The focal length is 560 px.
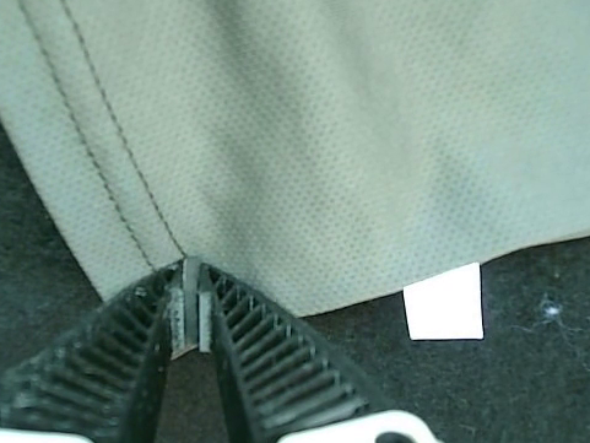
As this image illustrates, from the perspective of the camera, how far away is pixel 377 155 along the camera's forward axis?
0.140 m

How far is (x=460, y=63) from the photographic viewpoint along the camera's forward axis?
0.471 feet

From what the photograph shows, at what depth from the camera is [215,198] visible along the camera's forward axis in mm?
141

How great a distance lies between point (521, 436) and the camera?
0.544ft

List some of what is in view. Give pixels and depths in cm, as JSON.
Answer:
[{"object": "white tag", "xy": [443, 302], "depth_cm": 14.8}]

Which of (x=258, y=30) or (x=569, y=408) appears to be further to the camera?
(x=569, y=408)

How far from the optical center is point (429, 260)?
0.489ft

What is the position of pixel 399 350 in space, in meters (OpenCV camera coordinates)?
(0.027, 0.033, 0.152)

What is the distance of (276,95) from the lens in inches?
5.08

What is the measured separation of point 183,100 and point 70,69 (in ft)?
0.090

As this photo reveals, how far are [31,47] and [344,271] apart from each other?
3.68 inches

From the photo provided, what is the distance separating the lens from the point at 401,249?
147 mm

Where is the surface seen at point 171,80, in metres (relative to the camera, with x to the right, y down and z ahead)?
(-0.030, -0.035, 0.134)

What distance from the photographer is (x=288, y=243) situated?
0.143 metres

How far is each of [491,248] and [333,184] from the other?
44 mm

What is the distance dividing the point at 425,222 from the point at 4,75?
11.0cm
